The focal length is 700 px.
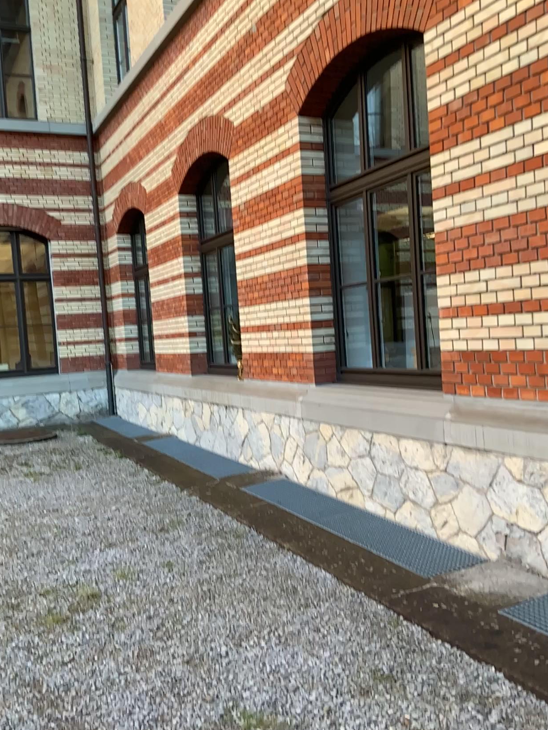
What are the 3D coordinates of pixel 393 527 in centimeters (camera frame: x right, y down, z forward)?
(82, 113, 490)

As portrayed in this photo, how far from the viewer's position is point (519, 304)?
158 inches

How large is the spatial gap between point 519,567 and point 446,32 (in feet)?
10.7

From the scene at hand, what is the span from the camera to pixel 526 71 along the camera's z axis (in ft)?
12.5

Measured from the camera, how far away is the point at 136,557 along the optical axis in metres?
4.67

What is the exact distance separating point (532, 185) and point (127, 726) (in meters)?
3.29

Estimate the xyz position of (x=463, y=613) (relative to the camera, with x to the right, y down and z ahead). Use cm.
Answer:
(93, 122, 349)

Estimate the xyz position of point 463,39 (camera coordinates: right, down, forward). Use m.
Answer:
(1.14, -1.96, 4.24)

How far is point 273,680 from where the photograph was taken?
3.01 meters

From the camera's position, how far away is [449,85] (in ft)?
14.3

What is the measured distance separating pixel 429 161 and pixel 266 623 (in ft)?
9.74

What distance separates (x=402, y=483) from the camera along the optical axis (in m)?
5.02

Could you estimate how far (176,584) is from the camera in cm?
418

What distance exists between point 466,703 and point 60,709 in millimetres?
1629

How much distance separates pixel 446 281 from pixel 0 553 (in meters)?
3.52

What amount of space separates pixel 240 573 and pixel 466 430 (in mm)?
1665

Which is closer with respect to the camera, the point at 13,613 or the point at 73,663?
the point at 73,663

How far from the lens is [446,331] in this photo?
15.3ft

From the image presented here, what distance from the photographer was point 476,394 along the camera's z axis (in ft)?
14.6
